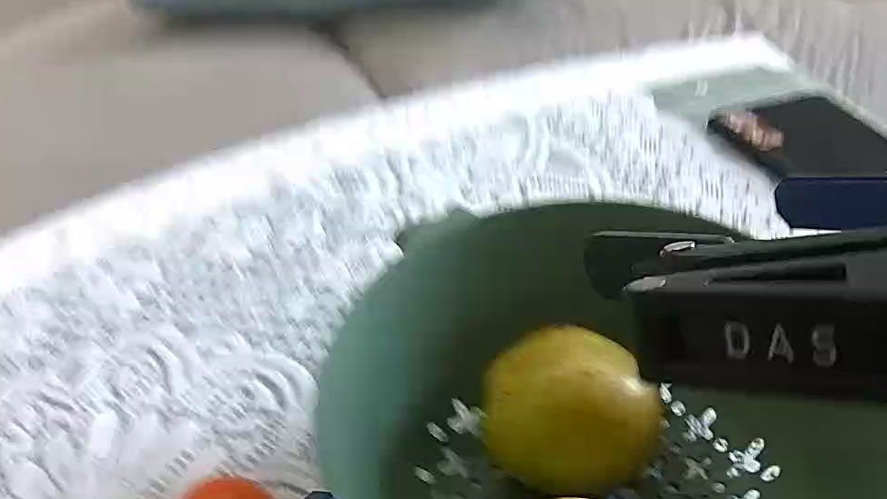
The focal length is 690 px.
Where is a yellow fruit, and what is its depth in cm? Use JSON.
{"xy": [570, 418], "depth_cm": 24.2}
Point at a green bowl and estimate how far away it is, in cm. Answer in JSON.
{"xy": [811, 476], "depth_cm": 24.0}
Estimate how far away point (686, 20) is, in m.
0.676
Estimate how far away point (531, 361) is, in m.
0.255
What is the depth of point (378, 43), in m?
0.647
